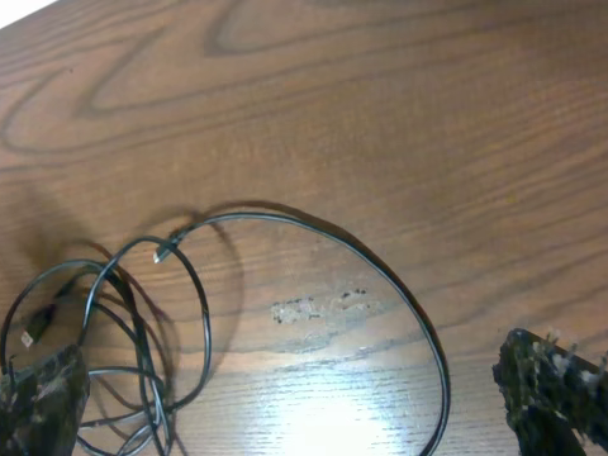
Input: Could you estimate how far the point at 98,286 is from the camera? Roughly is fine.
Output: 14 inches
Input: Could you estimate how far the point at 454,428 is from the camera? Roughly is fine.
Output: 11 inches
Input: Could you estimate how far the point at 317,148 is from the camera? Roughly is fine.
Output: 12 inches
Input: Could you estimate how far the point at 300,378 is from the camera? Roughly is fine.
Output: 12 inches
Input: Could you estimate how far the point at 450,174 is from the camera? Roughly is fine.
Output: 11 inches
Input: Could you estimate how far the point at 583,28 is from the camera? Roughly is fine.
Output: 10 inches
